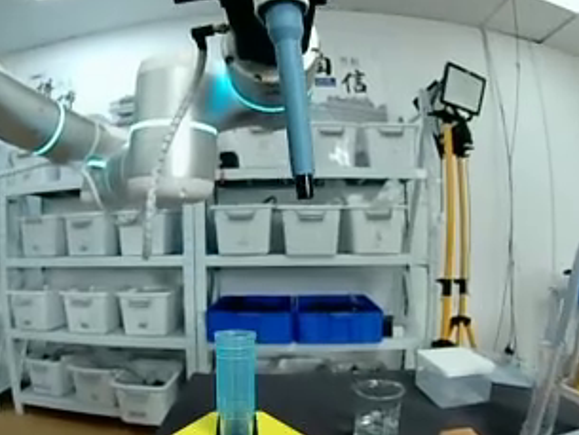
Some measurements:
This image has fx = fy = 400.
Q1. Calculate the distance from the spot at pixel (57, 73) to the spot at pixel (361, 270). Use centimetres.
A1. 257.9 centimetres

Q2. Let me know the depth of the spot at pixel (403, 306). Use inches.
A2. 95.7 inches

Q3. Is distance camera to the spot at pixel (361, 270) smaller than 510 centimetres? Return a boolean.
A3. true

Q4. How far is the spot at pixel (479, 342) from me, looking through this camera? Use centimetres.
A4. 239.6 centimetres

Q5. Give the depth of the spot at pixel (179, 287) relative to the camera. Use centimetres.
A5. 208.0 centimetres

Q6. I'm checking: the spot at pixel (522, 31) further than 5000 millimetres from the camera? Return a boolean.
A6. false

